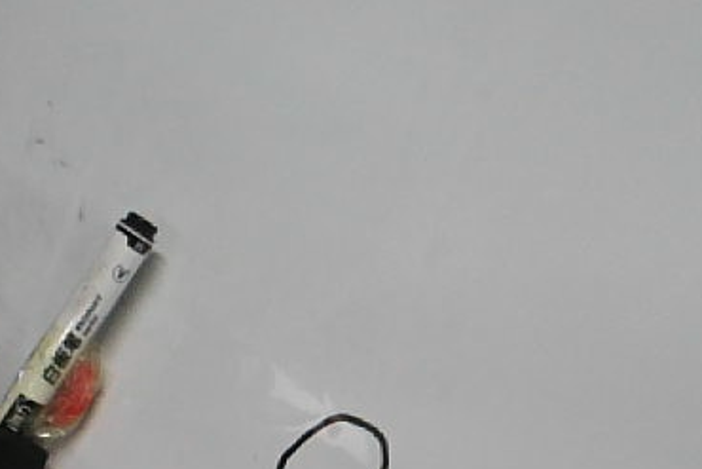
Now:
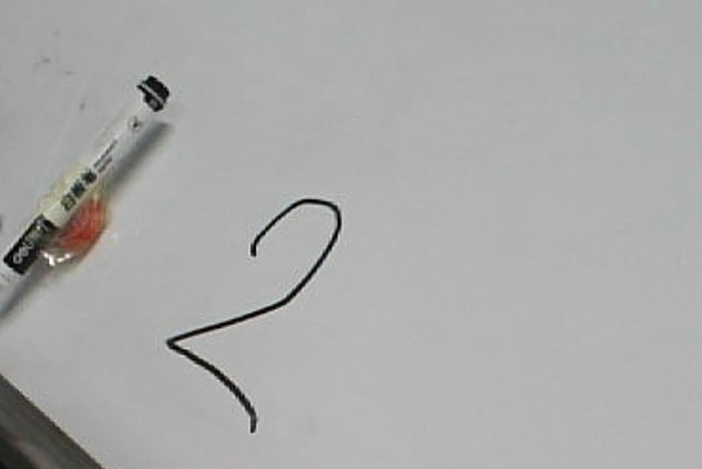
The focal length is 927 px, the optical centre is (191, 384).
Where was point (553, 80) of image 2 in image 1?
[679, 315]
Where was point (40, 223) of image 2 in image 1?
[23, 402]
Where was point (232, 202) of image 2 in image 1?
[255, 394]
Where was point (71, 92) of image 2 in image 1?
[67, 190]
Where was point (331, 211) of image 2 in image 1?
[375, 440]
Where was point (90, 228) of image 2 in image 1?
[81, 400]
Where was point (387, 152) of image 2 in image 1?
[450, 372]
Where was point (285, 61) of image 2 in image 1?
[321, 203]
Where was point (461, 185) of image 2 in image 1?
[547, 446]
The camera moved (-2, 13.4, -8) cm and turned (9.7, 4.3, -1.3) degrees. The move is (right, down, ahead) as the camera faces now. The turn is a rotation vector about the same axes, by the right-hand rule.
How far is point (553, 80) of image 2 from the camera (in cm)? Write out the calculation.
In image 1: (679, 315)
Lens distortion: small
With the camera's turn undone = (679, 315) rotated by (-9.7, -4.3, 1.3) degrees = (594, 482)
Parallax in y = 482 - 80 = 402 px
Pixels from centre = 482 - 384 = 98 px
Depth = (focal length * move down - pixels from centre * move ahead) / parallax = (927 * 13.4 - 98 * (-8)) / 402 = (12421.8 - (-784)) / 402 = 13205.8 / 402 = 32.9 cm
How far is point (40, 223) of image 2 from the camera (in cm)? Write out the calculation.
In image 1: (23, 402)
Lens distortion: small
With the camera's turn undone = (23, 402) rotated by (-9.7, -4.3, 1.3) degrees = (-56, 558)
Parallax in y = 558 - 223 = 335 px
Pixels from centre = 558 - 384 = 174 px
Depth = (focal length * move down - pixels from centre * move ahead) / parallax = (927 * 13.4 - 174 * (-8)) / 335 = (12421.8 - (-1392)) / 335 = 13813.8 / 335 = 41.2 cm
